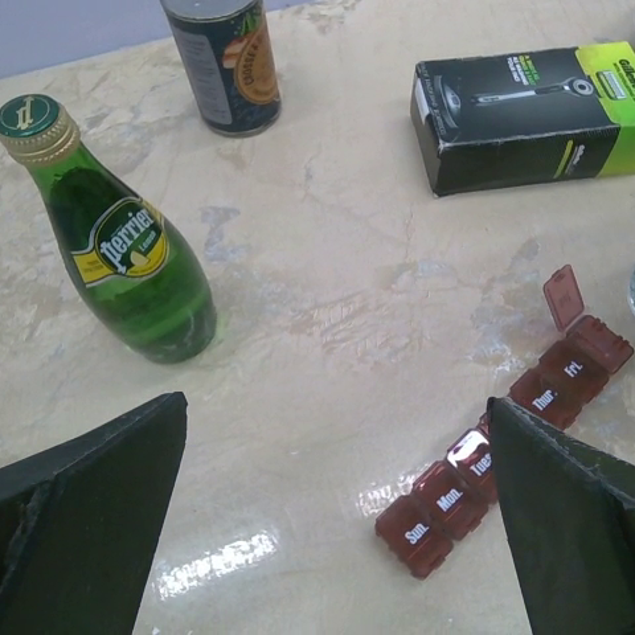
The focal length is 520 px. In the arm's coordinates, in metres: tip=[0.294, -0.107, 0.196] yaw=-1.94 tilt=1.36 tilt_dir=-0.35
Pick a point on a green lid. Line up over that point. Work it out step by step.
Green lid: pixel (27, 115)
Going straight down, the gripper lands at: (359, 513)
Offset right in the image ~ -0.126 m
Offset up in the image ~ 0.120 m
Image right, in the arm's axes = (cos(yaw), sin(yaw)) = (cos(-1.94), sin(-1.94)) = (-0.361, -0.933)
Image up, in the arm's axes = (-sin(yaw), cos(yaw)) = (0.933, -0.361)
Move = offset right * image right + offset up * image up = -0.126 * (-0.361, -0.933) + 0.120 * (0.933, -0.361) = (0.157, 0.074) m
Goal = tip + move = (0.294, -0.107) + (0.157, 0.074) = (0.451, -0.033) m
Length of the move = sqrt(0.157**2 + 0.074**2) = 0.174 m
Lined up before moving (within 0.02 m)? 0.174 >= 0.02, so no
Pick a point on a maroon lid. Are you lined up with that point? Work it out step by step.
Maroon lid: pixel (561, 291)
Going straight down, the gripper lands at: (359, 513)
Offset right in the image ~ 0.131 m
Offset up in the image ~ 0.128 m
Image right, in the arm's axes = (cos(yaw), sin(yaw)) = (cos(-1.94), sin(-1.94)) = (-0.361, -0.933)
Image up, in the arm's axes = (-sin(yaw), cos(yaw)) = (0.933, -0.361)
Move = offset right * image right + offset up * image up = 0.131 * (-0.361, -0.933) + 0.128 * (0.933, -0.361) = (0.072, -0.168) m
Goal = tip + move = (0.294, -0.107) + (0.072, -0.168) = (0.366, -0.275) m
Length of the move = sqrt(0.072**2 + (-0.168)**2) = 0.183 m
Lined up (within 0.02 m)? 0.183 >= 0.02, so no
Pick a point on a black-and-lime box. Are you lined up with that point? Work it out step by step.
Black-and-lime box: pixel (580, 111)
Going straight down, the gripper lands at: (359, 513)
Offset right in the image ~ 0.169 m
Offset up in the image ~ 0.279 m
Image right, in the arm's axes = (cos(yaw), sin(yaw)) = (cos(-1.94), sin(-1.94)) = (-0.361, -0.933)
Image up, in the arm's axes = (-sin(yaw), cos(yaw)) = (0.933, -0.361)
Move = offset right * image right + offset up * image up = 0.169 * (-0.361, -0.933) + 0.279 * (0.933, -0.361) = (0.199, -0.258) m
Goal = tip + move = (0.294, -0.107) + (0.199, -0.258) = (0.493, -0.365) m
Length of the move = sqrt(0.199**2 + (-0.258)**2) = 0.326 m
Lined up (within 0.02 m)? 0.326 >= 0.02, so no
